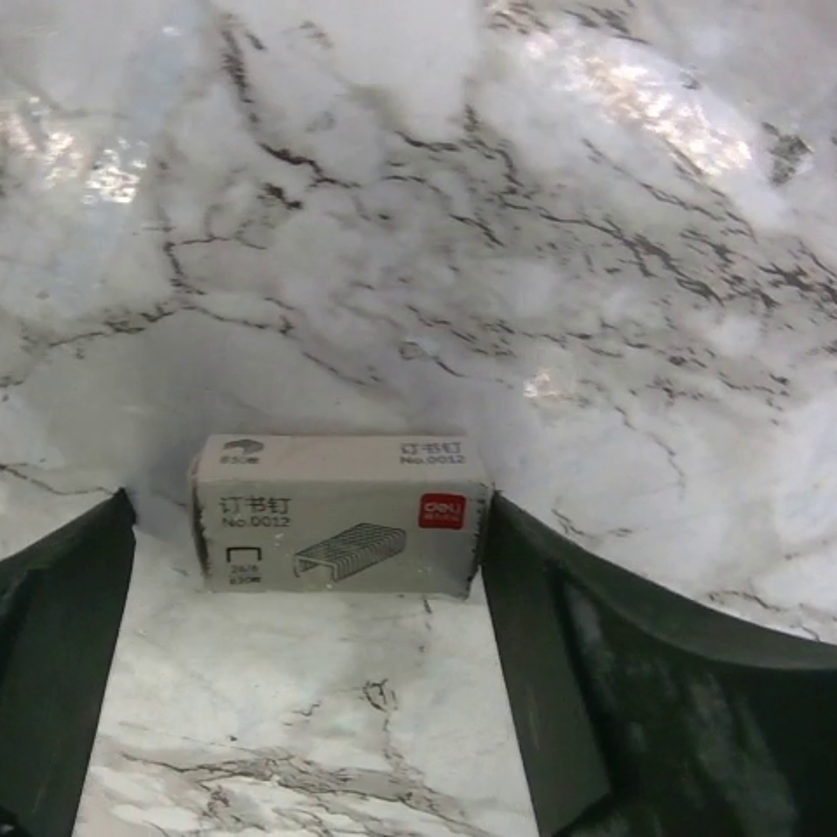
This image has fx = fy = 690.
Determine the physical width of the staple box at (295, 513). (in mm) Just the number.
32

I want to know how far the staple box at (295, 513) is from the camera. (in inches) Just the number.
5.2

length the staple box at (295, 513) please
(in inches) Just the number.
2.2

